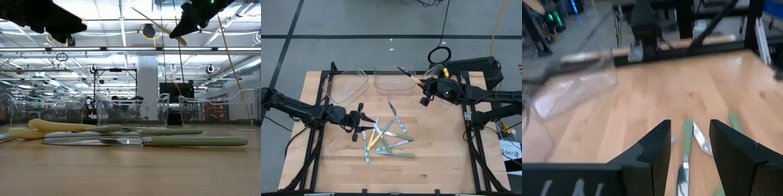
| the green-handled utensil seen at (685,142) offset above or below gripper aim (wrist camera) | 13.6 centimetres down. |
